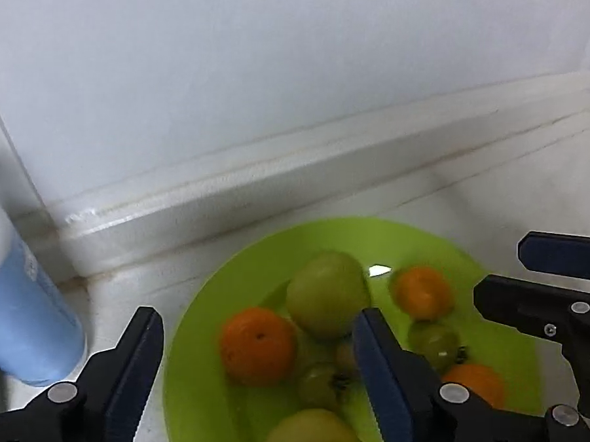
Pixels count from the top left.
### Would a 2 cm gap between the fingers be wide enough for the small orange near (257, 342)? Answer yes or no.
no

### If someone slid the small orange near (257, 342) over to the green plate near (217, 420), would it travel up or down in the frame?
down

